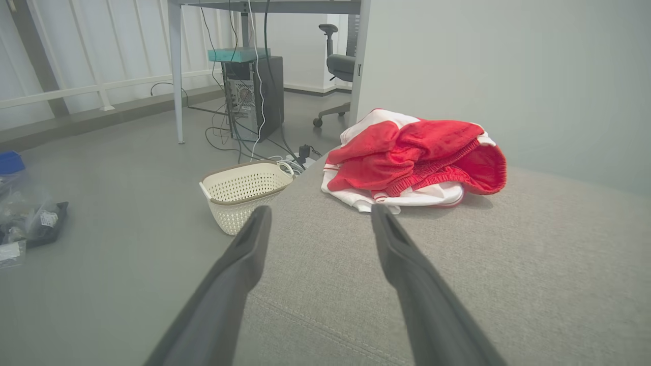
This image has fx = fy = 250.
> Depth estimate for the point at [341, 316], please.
Approx. 229mm
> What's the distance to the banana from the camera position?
Not in frame
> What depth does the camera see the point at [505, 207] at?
Approx. 368mm
